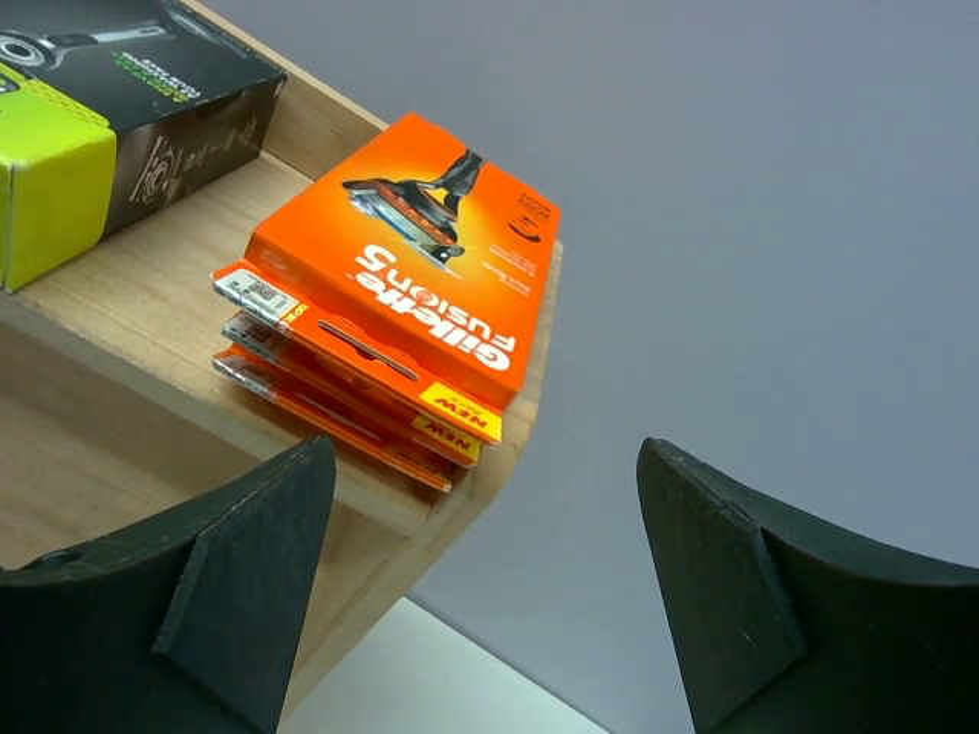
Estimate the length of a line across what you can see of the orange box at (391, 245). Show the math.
Physical size ≈ 9.7 cm
Edge pixels: (307, 189), (532, 340)
Apparent size = sqrt((532 - 307)^2 + (340 - 189)^2) = 271 px
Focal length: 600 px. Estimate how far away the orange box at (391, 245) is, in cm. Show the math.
Distance from the camera = focal length * physical size / apparent size = 600 * 9.7 / 271 = 21.5 cm
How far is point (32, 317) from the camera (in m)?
0.213
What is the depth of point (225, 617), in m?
0.089
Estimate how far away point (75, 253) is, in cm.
23.1
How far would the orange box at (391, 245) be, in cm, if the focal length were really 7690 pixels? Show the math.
Distance from the camera = focal length * physical size / apparent size = 7690 * 9.7 / 271 = 275.3 cm
